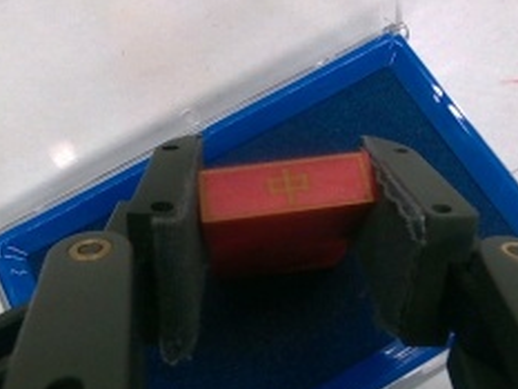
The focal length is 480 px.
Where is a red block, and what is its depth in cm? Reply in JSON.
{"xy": [283, 207], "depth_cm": 9.1}
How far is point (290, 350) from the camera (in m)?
0.120
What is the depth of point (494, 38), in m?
0.159
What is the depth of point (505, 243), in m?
0.080
